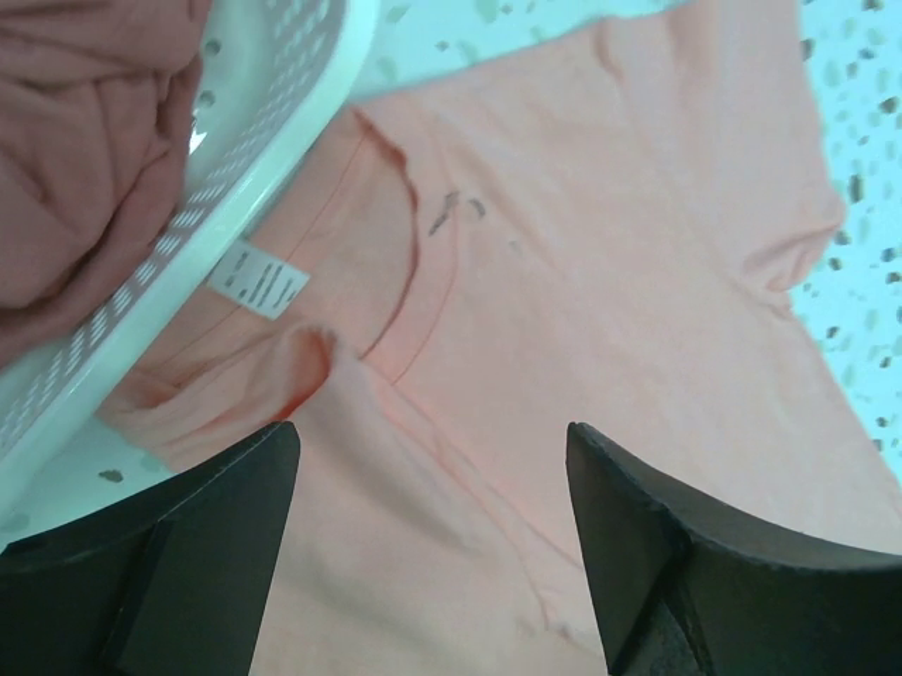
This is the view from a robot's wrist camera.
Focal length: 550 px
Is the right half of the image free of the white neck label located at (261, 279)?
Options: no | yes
yes
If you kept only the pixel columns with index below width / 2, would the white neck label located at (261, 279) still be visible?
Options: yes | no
yes
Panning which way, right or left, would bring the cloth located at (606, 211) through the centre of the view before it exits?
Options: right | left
right
